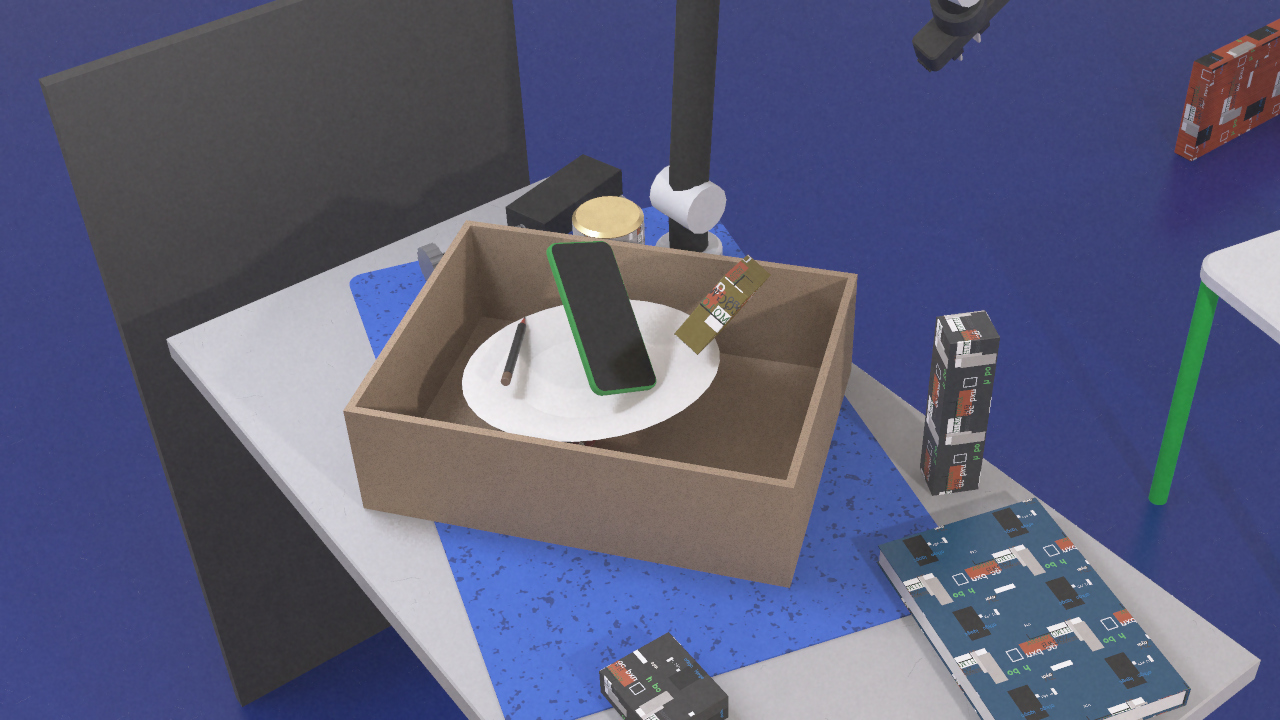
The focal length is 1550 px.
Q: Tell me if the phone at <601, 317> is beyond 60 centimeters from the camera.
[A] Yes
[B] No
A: [A]
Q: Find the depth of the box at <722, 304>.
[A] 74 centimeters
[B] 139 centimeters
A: [B]
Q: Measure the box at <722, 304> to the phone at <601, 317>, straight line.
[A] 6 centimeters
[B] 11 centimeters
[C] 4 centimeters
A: [B]
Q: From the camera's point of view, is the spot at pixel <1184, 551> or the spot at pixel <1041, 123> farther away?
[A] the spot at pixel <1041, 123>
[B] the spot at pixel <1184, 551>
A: [A]
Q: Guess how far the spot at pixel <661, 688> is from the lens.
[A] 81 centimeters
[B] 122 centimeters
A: [B]
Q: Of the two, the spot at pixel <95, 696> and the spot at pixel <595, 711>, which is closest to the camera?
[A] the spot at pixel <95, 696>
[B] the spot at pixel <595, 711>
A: [B]
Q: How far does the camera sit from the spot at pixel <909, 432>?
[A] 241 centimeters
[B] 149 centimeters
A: [B]
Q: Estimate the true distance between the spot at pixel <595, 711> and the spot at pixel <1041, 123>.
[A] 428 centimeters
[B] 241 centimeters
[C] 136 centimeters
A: [B]
